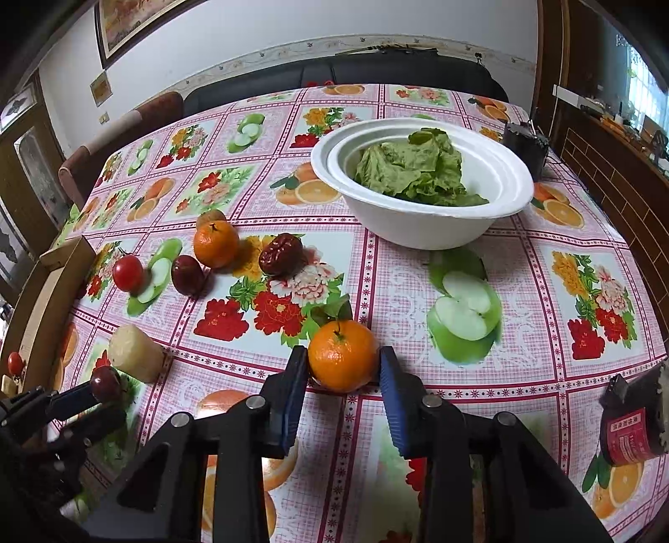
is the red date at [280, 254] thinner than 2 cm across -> Nope.
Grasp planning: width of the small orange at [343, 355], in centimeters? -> 3.1 cm.
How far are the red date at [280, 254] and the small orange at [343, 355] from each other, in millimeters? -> 83 mm.
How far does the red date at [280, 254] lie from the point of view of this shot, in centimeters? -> 16.0 cm.
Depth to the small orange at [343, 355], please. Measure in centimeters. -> 10.6 cm.
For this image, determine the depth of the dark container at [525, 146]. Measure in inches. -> 7.4 in.
